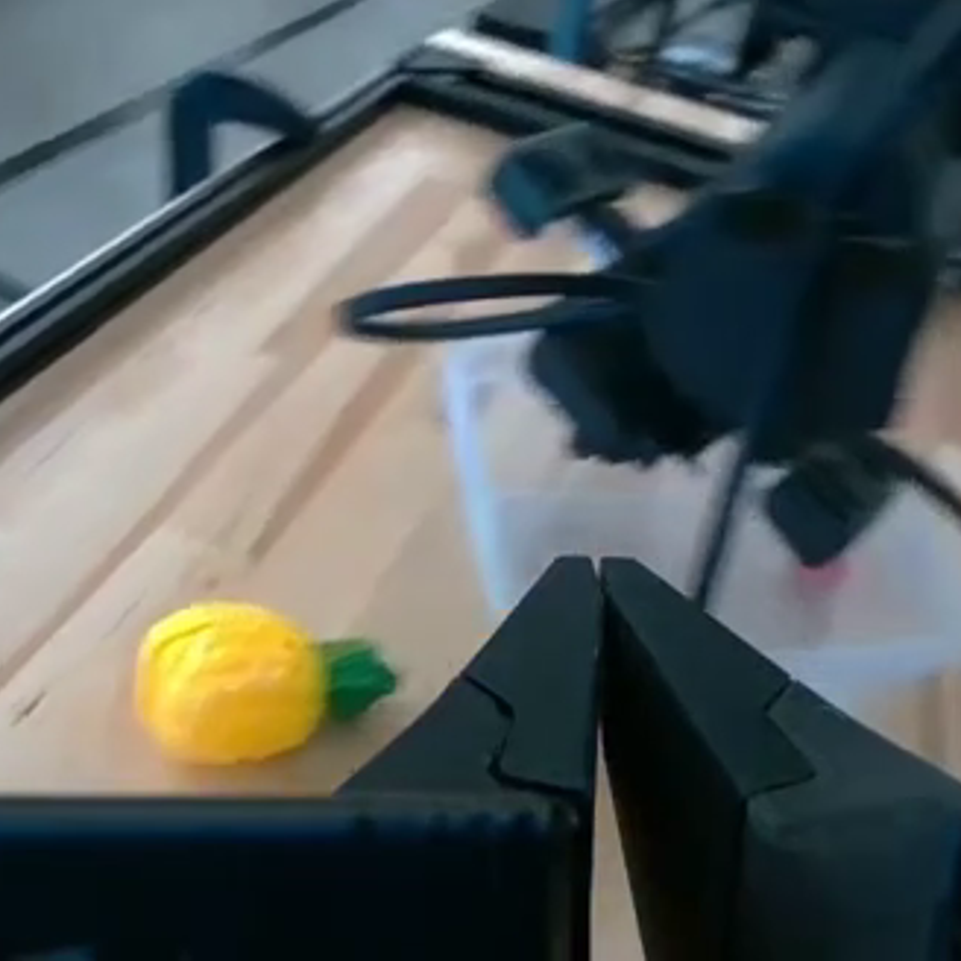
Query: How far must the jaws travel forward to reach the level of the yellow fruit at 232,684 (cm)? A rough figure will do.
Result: 14
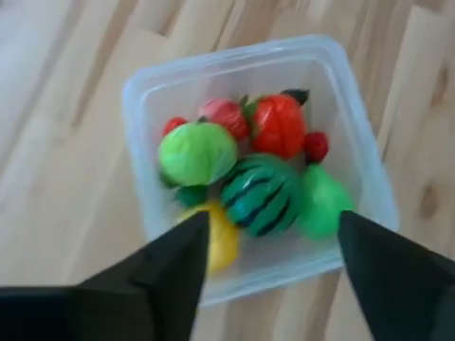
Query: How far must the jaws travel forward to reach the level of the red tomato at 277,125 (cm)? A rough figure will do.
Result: 14
